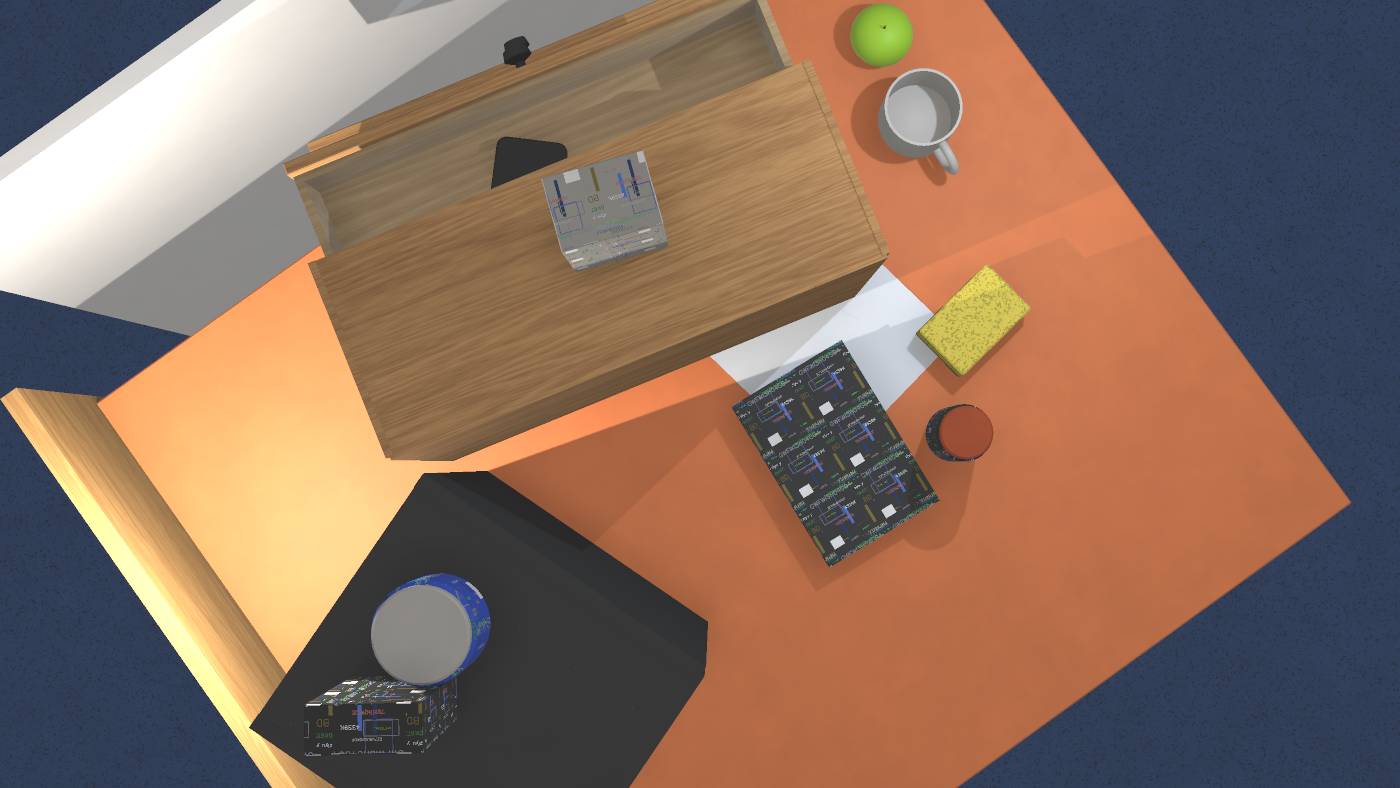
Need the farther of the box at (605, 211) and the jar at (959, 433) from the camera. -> the jar
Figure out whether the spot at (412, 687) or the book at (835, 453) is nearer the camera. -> the spot at (412, 687)
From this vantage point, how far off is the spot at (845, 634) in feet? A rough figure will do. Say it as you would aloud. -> seven feet
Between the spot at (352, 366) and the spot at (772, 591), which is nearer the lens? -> the spot at (352, 366)
